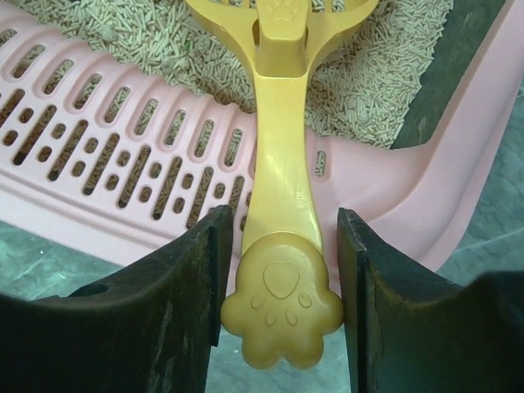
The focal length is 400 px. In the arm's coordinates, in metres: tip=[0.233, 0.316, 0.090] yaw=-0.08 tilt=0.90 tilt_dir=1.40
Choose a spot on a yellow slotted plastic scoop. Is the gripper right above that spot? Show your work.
Yellow slotted plastic scoop: pixel (282, 312)
Where the gripper would land: (287, 219)
Gap right in the image ~ -0.004 m
Gap up in the image ~ -0.023 m
Image right, in the arm's axes = (cos(yaw), sin(yaw)) = (cos(-0.08), sin(-0.08)) = (0.997, -0.080)
Image up, in the arm's axes = (-sin(yaw), cos(yaw)) = (0.080, 0.997)
Move = gap right * image right + gap up * image up = -0.004 * (0.997, -0.080) + (-0.023) * (0.080, 0.997) = (-0.006, -0.023) m
Goal = tip + move = (0.233, 0.316) + (-0.006, -0.023) = (0.227, 0.293) m
Length of the move = sqrt((-0.006)**2 + (-0.023)**2) = 0.024 m
Lined up (within 0.02 m)? 0.024 >= 0.02, so no
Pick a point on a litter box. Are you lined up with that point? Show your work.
Litter box: pixel (5, 143)
Where the gripper would land: (287, 219)
Gap right in the image ~ -0.104 m
Gap up in the image ~ 0.028 m
Image right, in the arm's axes = (cos(yaw), sin(yaw)) = (cos(-0.08), sin(-0.08)) = (0.997, -0.080)
Image up, in the arm's axes = (-sin(yaw), cos(yaw)) = (0.080, 0.997)
Move = gap right * image right + gap up * image up = -0.104 * (0.997, -0.080) + 0.028 * (0.080, 0.997) = (-0.101, 0.036) m
Goal = tip + move = (0.233, 0.316) + (-0.101, 0.036) = (0.132, 0.352) m
Length of the move = sqrt((-0.101)**2 + 0.036**2) = 0.107 m
Lined up (within 0.02 m)? 0.107 >= 0.02, so no
